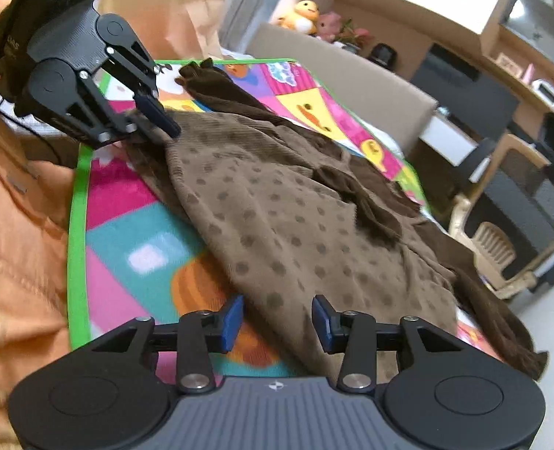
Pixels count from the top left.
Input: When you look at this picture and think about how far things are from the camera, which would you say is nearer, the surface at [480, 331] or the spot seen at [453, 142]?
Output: the surface at [480, 331]
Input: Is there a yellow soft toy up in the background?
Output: Yes, a yellow soft toy is sitting near the top of the view.
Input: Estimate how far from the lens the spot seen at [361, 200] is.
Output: 325 mm
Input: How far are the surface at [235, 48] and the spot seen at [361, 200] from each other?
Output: 2746 mm
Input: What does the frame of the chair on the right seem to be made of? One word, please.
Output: Wood
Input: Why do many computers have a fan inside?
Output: The fan moves air through the computer to keep its parts from overheating.
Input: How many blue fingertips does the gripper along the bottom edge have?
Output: Two blue fingertips
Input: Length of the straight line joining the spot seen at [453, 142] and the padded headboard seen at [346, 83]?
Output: 694 mm
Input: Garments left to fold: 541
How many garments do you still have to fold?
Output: 541 garments
